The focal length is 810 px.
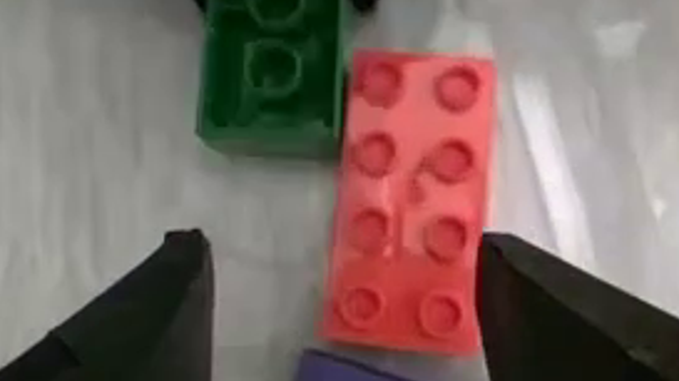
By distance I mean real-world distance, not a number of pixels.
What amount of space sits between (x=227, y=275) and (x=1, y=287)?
59mm

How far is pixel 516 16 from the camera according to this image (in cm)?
20.6

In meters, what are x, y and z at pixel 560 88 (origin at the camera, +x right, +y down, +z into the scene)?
(0.053, -0.025, 0.202)

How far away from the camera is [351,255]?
178mm

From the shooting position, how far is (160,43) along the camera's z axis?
8.27 inches

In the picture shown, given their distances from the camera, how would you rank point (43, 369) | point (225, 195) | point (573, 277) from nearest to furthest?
point (43, 369)
point (573, 277)
point (225, 195)

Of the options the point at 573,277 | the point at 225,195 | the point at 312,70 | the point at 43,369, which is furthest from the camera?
the point at 225,195

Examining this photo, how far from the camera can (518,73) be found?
0.20 meters

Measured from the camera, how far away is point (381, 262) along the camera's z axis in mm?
178

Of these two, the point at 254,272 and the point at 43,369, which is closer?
the point at 43,369

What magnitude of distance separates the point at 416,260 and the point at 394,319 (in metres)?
0.01

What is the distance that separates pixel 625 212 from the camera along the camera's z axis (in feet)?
0.65

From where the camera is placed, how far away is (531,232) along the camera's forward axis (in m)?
0.20

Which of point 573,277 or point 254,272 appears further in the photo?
point 254,272

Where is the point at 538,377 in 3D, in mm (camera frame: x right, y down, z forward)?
(21, 20, 92)

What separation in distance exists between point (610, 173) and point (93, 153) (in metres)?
0.13

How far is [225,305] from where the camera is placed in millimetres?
198

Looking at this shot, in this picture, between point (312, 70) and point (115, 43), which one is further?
point (115, 43)

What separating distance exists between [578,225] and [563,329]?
11.7 centimetres

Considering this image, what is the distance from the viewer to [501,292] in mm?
101

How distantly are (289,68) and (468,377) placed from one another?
81 millimetres

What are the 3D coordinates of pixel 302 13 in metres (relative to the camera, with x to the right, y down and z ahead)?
(-0.009, -0.040, 0.182)

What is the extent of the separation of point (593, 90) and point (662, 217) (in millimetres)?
34
